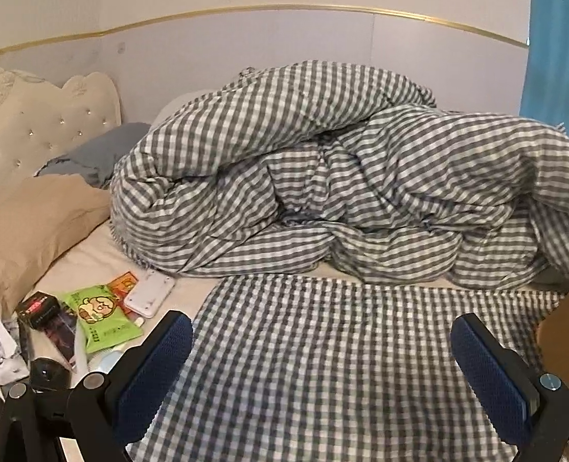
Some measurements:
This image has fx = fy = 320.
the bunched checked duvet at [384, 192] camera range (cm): 52
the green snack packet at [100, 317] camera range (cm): 44
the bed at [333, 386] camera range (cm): 40
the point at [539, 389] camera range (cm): 6
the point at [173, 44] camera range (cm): 122
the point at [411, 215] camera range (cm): 54
